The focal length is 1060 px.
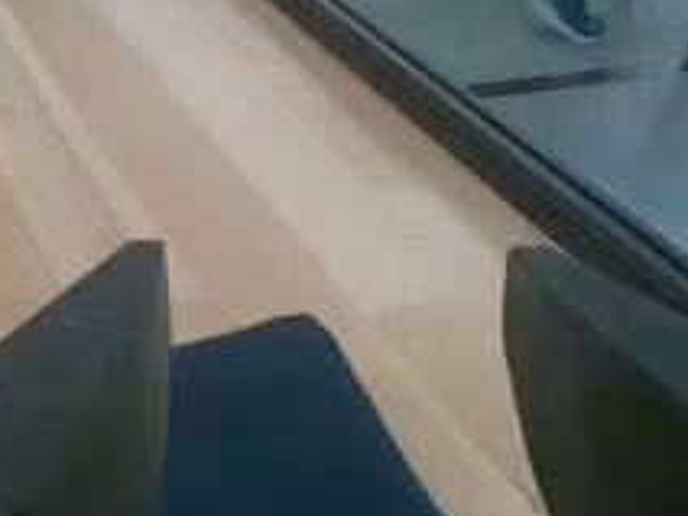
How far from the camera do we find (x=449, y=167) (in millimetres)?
447

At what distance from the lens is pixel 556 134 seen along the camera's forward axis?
81.82 inches

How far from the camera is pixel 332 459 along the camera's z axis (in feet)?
0.893

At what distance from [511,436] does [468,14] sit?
2.272 metres

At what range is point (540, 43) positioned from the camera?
242.5cm

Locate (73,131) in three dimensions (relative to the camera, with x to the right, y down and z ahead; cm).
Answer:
(-10.9, -5.0, 41.0)

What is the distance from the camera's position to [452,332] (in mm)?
356

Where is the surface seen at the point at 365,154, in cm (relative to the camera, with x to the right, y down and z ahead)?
(0.8, -4.4, 44.2)

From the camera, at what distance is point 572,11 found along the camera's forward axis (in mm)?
2648

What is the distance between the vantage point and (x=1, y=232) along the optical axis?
34.7 centimetres

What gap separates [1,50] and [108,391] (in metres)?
0.415

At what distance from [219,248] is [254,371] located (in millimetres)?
85

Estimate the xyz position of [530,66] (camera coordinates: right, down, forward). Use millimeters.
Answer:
(399, -419, 2311)

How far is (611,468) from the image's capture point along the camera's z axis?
8.9cm

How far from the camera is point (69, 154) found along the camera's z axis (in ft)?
1.298
